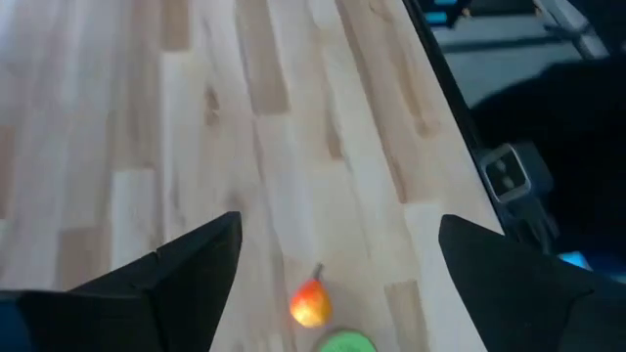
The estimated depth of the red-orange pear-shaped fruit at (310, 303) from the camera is 9.5 in.
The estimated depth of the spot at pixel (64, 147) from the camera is 11.9 in.
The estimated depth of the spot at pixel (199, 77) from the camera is 13.8 in.
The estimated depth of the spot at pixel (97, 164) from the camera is 11.7 in.
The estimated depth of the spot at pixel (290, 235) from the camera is 11.4 in.
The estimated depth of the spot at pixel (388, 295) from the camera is 10.8 in.
